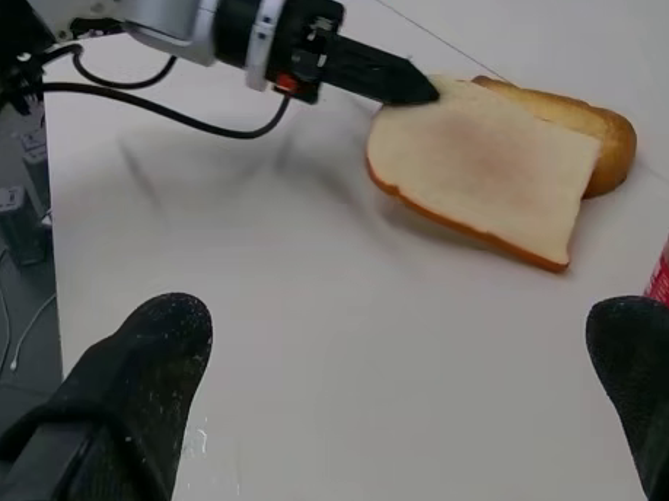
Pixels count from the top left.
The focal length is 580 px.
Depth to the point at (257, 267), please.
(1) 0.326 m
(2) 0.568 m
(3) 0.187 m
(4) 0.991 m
1
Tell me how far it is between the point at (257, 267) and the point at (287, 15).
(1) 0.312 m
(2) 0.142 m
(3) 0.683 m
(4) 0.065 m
2
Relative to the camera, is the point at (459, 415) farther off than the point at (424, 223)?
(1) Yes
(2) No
2
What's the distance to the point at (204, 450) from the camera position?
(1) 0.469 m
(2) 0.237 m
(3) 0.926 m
2
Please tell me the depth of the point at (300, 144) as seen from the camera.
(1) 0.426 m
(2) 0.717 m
1
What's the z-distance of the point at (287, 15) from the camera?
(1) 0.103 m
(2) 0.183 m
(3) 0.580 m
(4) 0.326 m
4
